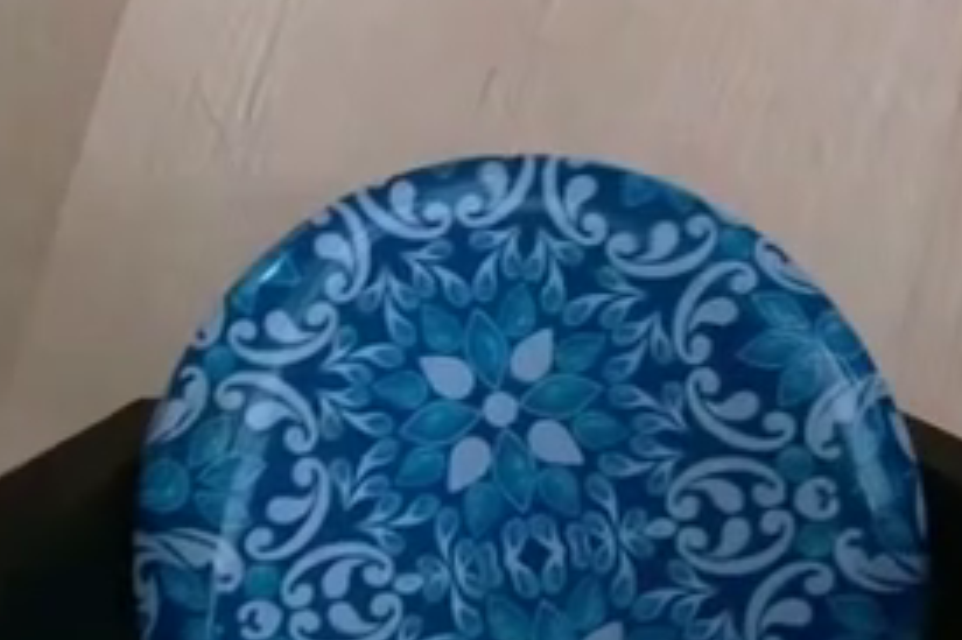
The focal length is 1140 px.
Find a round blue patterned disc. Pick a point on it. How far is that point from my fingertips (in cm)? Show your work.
Where the fingertips would meet: at (507, 453), depth ≈ 11.0 cm
Round blue patterned disc: at (536, 529), depth ≈ 8.5 cm
Ahead = object depth - fingertip depth = 8.5 - 11.0 = -2.5 cm
Right of the fingertips ≈ 0.0 cm
Down from the fingertips ≈ 0.2 cm
Total distance = sqrt(ahead^2 + right^2 + down^2) = sqrt((-2.5)^2 + 0.0^2 + 0.2^2) = 2.5 cm
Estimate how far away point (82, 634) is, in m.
0.081
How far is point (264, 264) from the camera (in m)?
0.088
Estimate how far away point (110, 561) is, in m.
0.086
